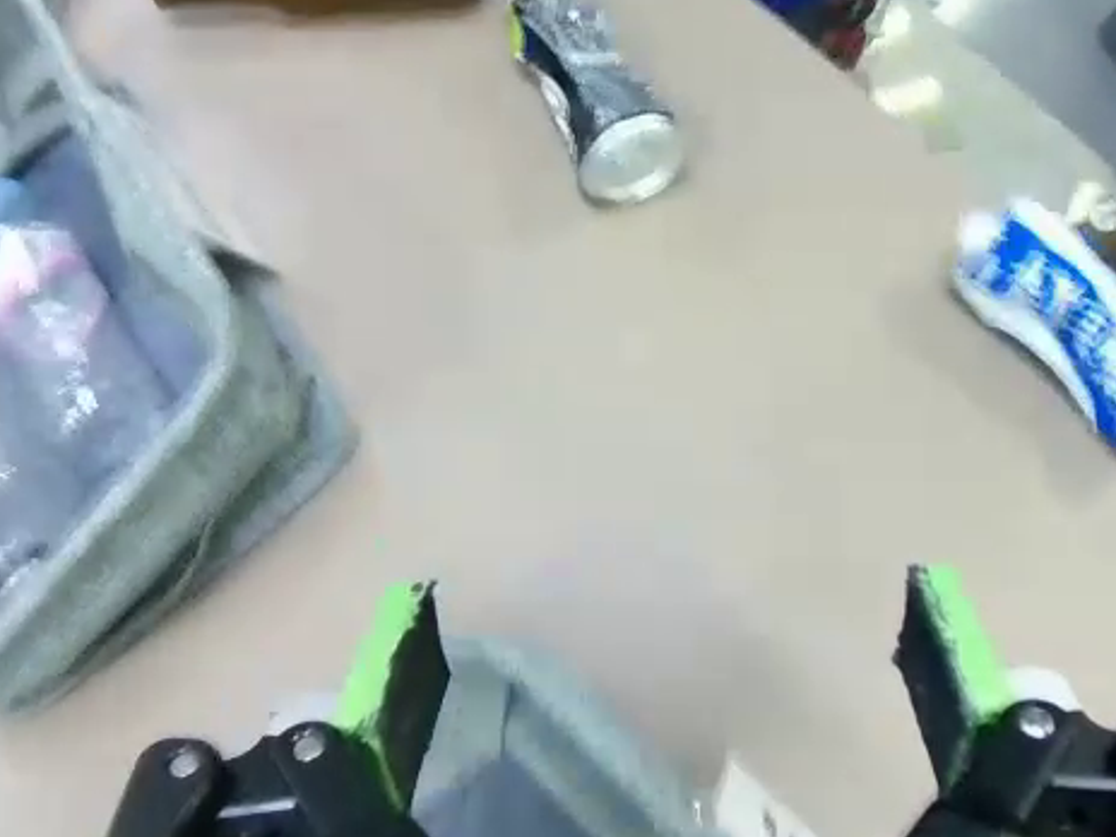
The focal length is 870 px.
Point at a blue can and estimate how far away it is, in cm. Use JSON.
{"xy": [1085, 330], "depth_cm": 35.3}
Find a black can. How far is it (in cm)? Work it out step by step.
Pixel: (588, 116)
Opposite edges: (548, 110), (631, 69)
Apparent size = sqrt((631 - 548)^2 + (110 - 69)^2) = 93 px
Actual size ≈ 4.4 cm
Distance from the camera = focal length * actual size / apparent size = 870 * 4.4 / 93 = 41.2 cm
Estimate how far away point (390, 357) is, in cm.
36.5
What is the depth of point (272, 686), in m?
0.30
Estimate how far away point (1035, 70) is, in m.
1.62
